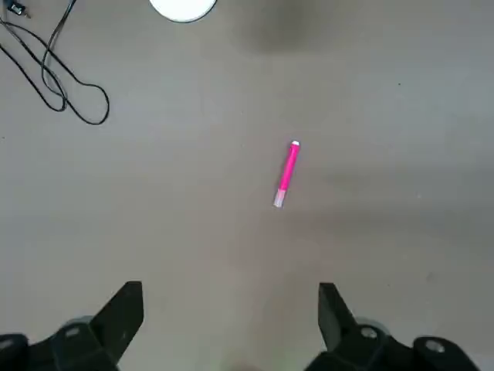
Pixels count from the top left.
Query: What planar nudge makes the fingers point straight at the pink pen?
[A] left 7.4 cm / down 2.6 cm
[B] left 7.4 cm / up 2.6 cm
[C] right 7.4 cm / down 2.6 cm
[D] right 7.4 cm / up 2.6 cm
Result: D
Query: gripper pushed 21 cm where it points... still short of the pink pen?
[A] No
[B] Yes
Result: B
